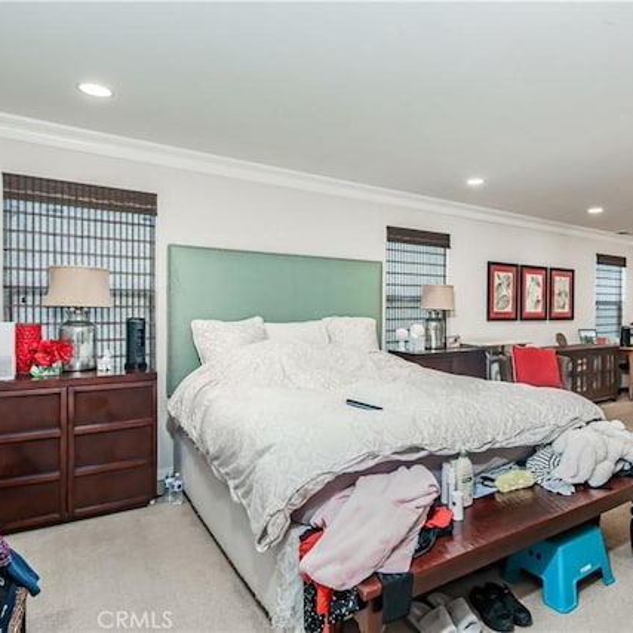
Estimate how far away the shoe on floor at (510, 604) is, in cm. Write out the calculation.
Edge pixels: (494, 582), (528, 626)
True size ≈ 23.5 cm
Size in pixels = √((528 − 494)² + (626 − 582)²) = 56 px
Focal length ≈ 490 px
Distance from the camera = focal length × true size / size in pixels = 490 × 23.5 / 56 = 205.6 cm
